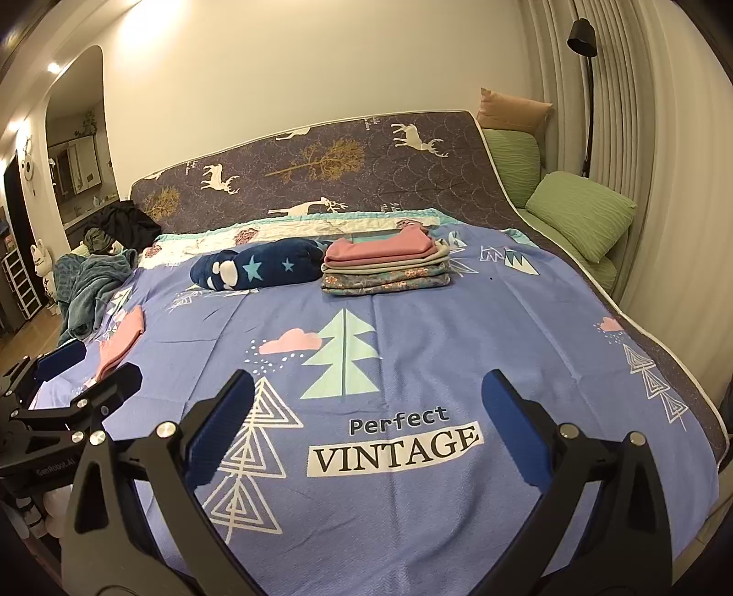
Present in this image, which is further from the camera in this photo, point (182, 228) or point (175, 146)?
point (175, 146)

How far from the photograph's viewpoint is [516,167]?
1.14 m

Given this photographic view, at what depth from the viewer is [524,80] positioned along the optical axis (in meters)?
1.08

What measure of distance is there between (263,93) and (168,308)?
1238 millimetres

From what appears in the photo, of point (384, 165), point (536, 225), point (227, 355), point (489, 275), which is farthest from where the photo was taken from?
point (384, 165)

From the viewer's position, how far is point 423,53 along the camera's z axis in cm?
105.7

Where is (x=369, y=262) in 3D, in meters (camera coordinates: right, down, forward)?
(0.003, -0.050, 0.479)

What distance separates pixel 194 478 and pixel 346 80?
1.55 meters

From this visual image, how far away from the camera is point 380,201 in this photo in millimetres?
1052

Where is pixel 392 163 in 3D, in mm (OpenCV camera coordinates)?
(110, -554, 1139)

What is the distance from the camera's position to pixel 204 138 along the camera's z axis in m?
1.21

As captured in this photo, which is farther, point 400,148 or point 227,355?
point 400,148

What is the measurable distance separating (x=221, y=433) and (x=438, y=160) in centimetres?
127.5

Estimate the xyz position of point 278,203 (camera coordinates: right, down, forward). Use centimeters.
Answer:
(-36.4, -36.0, 107.9)

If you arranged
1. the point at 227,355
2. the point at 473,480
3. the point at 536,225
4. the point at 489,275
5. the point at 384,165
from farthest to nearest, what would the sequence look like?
the point at 384,165, the point at 536,225, the point at 489,275, the point at 227,355, the point at 473,480

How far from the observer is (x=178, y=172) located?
46.65 inches

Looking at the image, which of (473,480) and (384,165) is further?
(384,165)

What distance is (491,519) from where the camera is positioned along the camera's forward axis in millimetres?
160

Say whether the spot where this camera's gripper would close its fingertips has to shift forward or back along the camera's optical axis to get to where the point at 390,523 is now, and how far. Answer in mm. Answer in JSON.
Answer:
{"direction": "forward", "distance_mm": 43}

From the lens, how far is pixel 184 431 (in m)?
0.06

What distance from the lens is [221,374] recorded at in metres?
0.33

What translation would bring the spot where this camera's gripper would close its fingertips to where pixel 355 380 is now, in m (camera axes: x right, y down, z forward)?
(-0.015, 0.066, 0.185)

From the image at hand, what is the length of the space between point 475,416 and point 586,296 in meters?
0.45

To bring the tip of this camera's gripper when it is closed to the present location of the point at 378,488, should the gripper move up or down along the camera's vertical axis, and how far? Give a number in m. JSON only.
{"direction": "down", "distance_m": 0.136}

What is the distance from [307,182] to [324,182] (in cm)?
7.7

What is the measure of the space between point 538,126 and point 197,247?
5.676 ft

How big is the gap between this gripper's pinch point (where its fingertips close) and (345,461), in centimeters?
16.0
